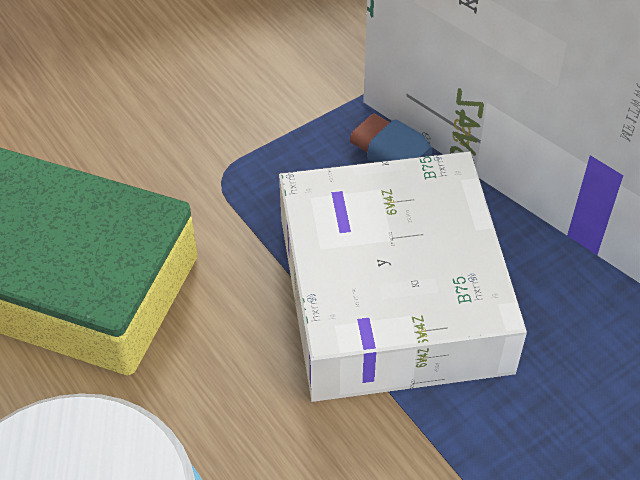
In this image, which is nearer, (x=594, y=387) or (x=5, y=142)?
(x=594, y=387)

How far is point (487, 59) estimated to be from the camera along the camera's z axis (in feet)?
1.246

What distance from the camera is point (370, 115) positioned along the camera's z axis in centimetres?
43.4

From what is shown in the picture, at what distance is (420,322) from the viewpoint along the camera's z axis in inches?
13.88

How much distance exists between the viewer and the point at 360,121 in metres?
0.444

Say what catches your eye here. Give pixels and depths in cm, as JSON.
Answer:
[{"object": "plug", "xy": [389, 140], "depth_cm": 42.2}]

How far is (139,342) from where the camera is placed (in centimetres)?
36.9

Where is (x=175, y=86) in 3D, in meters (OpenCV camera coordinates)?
(-0.060, -0.064, 0.458)

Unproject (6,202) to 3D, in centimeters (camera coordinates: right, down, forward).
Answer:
(-10.8, -1.3, 38.0)

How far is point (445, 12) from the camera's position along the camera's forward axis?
381 millimetres

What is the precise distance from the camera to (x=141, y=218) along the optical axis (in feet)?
1.232

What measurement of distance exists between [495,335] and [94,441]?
14.9cm

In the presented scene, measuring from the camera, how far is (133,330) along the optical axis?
360 millimetres

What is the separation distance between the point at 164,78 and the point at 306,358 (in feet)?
0.510

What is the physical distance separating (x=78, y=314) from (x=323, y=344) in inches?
3.10

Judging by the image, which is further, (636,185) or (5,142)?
(5,142)

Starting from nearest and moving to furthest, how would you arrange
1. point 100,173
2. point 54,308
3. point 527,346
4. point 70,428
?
1. point 70,428
2. point 54,308
3. point 527,346
4. point 100,173

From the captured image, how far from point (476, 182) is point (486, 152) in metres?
0.028
